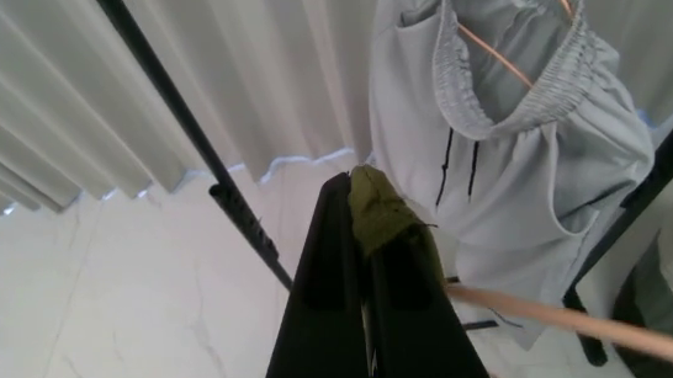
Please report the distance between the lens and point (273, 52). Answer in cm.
around 119.5 centimetres
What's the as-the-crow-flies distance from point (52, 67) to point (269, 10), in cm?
around 66.6 centimetres
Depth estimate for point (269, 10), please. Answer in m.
around 1.076 metres
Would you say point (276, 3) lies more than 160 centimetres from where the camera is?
nope
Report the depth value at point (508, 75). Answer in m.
around 0.475 metres
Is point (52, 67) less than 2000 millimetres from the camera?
yep
